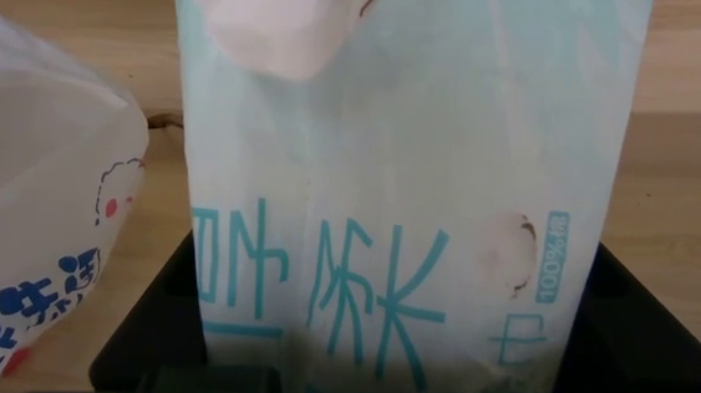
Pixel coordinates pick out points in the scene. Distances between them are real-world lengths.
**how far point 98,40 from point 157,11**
About 8.0 cm.

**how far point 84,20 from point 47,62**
About 25.6 cm.

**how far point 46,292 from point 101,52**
About 34.4 cm.

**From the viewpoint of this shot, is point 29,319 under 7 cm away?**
No.

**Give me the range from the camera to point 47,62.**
About 20.4 cm.

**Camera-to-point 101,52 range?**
About 42.9 cm.

